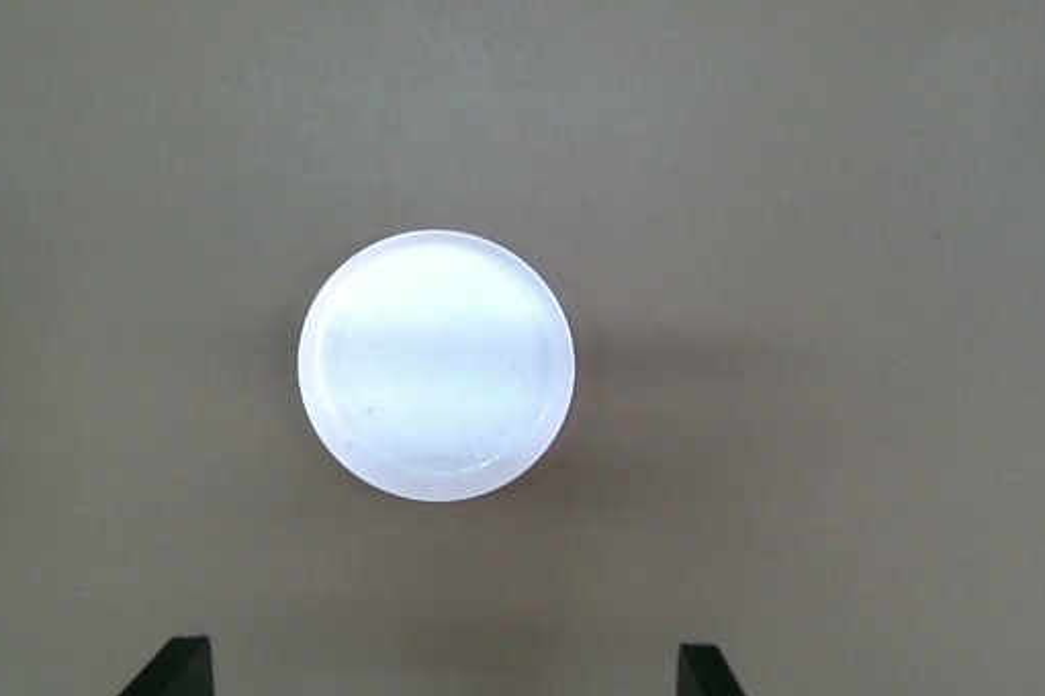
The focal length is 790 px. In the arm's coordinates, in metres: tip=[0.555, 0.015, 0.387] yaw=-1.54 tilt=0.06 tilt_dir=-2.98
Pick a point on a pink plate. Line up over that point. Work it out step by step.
Pink plate: pixel (434, 365)
Spot straight below the gripper: (478, 361)
Gap right in the picture ≈ -0.029 m
Gap up in the picture ≈ -0.002 m
Picture right, in the arm's axes = (cos(yaw), sin(yaw)) = (cos(-1.54), sin(-1.54)) = (0.031, -1.000)
Picture up, in the arm's axes = (-sin(yaw), cos(yaw)) = (1.000, 0.031)
Move = gap right × picture right + gap up × picture up = -0.029 × (0.031, -1.000) + (-0.002) × (1.000, 0.031) = (-0.003, 0.029) m
New position = tip + move = (0.555, 0.015) + (-0.003, 0.029) = (0.552, 0.044) m
Distance to move = √((-0.003)² + 0.029²) = 0.029 m
Lined up before the move (within 0.02 m)? 0.029 ≥ 0.02, so no
